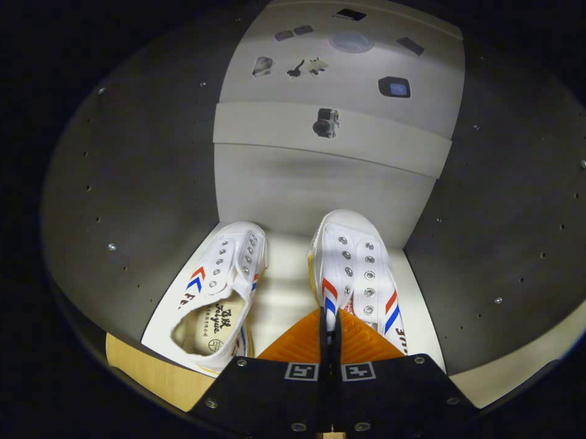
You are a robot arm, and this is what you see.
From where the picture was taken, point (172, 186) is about 7.6 in away.
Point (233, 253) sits 7.9 in from the camera.
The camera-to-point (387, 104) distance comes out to 7.3 in.
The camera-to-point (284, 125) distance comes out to 8.7 in.
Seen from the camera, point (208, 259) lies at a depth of 7.8 in.
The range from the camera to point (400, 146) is 8.2 in.
